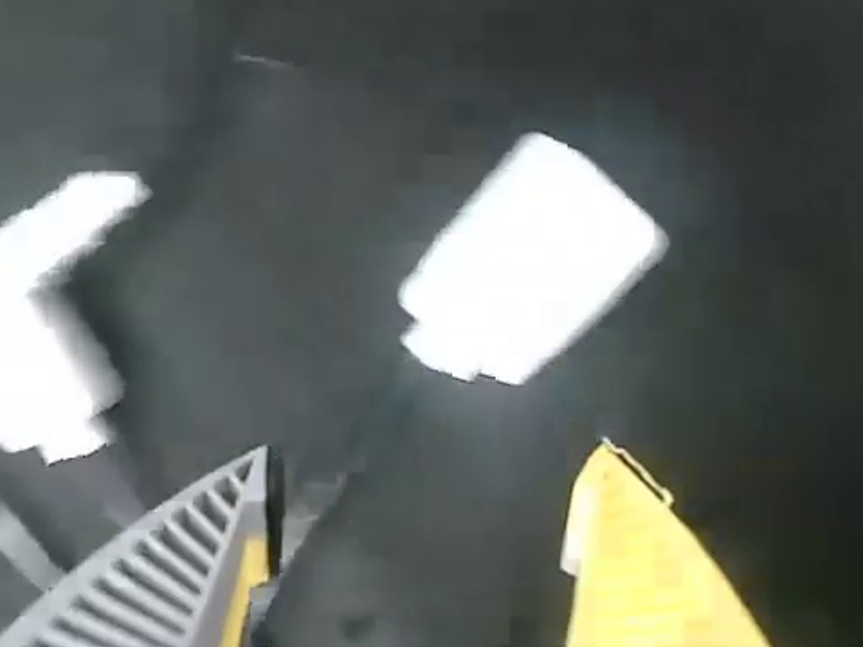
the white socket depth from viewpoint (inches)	8
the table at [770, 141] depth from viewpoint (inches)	7
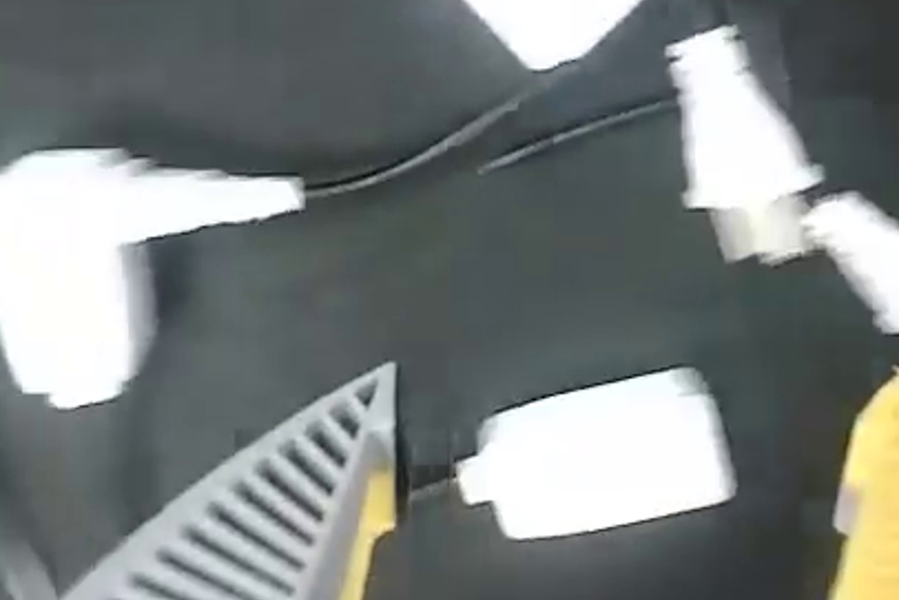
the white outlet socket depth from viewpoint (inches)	10
